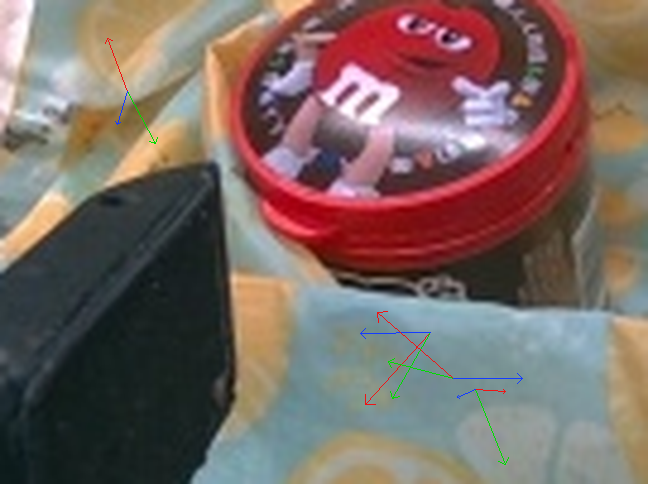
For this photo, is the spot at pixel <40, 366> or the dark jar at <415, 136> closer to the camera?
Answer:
the spot at pixel <40, 366>
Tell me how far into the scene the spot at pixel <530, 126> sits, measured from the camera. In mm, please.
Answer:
173 millimeters
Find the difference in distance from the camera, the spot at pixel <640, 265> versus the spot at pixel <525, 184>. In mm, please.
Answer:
60 millimeters
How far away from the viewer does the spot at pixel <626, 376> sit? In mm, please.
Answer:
125 millimeters
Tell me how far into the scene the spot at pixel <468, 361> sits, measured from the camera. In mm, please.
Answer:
137 millimeters
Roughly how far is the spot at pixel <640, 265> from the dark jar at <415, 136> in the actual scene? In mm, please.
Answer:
84 millimeters
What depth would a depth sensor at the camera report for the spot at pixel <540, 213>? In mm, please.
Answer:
179 millimeters
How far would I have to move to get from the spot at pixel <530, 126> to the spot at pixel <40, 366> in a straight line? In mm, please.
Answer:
118 millimeters
